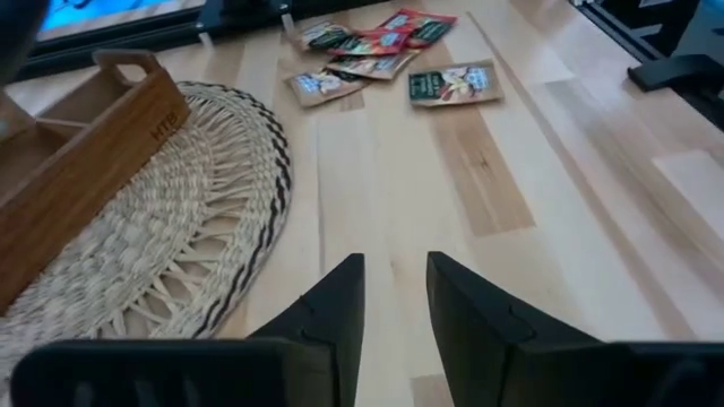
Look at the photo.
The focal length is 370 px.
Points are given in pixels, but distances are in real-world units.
The estimated distance from the spot at pixel column 513, row 141 to the spot at pixel column 516, row 276 is eleven centimetres.
Relative to the spot at pixel column 88, row 361, the spot at pixel column 125, row 127 is further back by twenty-six centimetres.
Looking at the spot at pixel column 513, row 141 and the spot at pixel column 668, row 223, what sits nearer the lens is the spot at pixel column 668, row 223.
In this image, the depth of the spot at pixel column 516, row 276 is roughly twenty centimetres.
Measured point to point, the spot at pixel column 310, row 165 and the spot at pixel column 88, row 361 are twenty-six centimetres apart.
The distance between the lens and the spot at pixel column 593, row 310 is eighteen centimetres.
The real-world distance between the spot at pixel column 668, row 223 and the spot at pixel column 593, row 310 is approximately eight centimetres.
In camera coordinates, the spot at pixel column 310, row 165 has a depth of twenty-nine centimetres.
